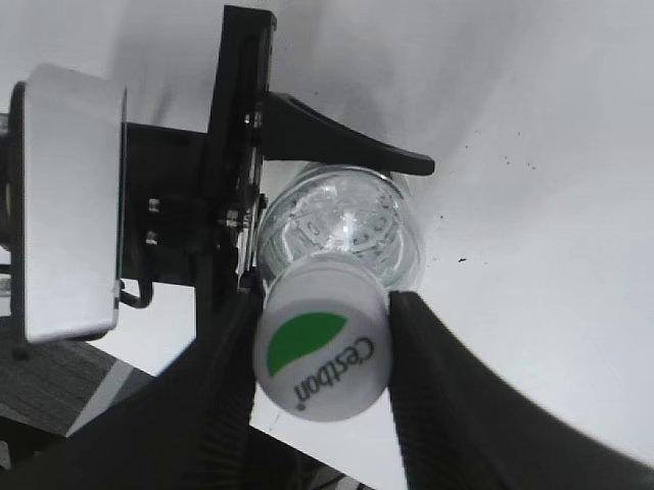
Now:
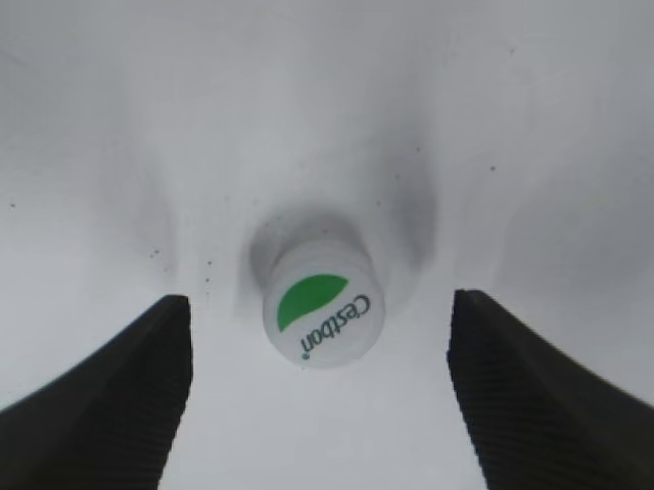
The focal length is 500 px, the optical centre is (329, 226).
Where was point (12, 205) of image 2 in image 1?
[635, 279]
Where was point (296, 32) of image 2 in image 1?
out of view
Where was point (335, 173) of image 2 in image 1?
out of view
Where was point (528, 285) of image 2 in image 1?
out of view
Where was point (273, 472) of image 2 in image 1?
out of view
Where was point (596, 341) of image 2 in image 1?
out of view
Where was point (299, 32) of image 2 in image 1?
out of view
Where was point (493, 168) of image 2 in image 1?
out of view
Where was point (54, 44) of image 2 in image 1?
out of view
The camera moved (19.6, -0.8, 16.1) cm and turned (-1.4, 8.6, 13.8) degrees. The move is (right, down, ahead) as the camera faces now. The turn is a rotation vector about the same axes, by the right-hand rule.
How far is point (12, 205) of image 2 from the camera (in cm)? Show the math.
Match in image 1: (635, 279)
Lens distortion: small
With the camera's turn undone = (635, 279) rotated by (1.4, -8.6, -13.8) degrees = (542, 203)
Disparity in x = 542 − 12 = 530 px
Pixels from centre = 542 − 329 = 213 px
Depth = (focal length × move right − pixels from centre × move ahead) ÷ disparity = (500 × 19.6 − 213 × 16.1) ÷ 530 = (9800 − 3429.3) ÷ 530 = 6370.7 ÷ 530 = 12.0 cm
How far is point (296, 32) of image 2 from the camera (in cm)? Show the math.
Match in image 1: out of view, so can't triangulate
Estimated depth ≈ 11.0 cm
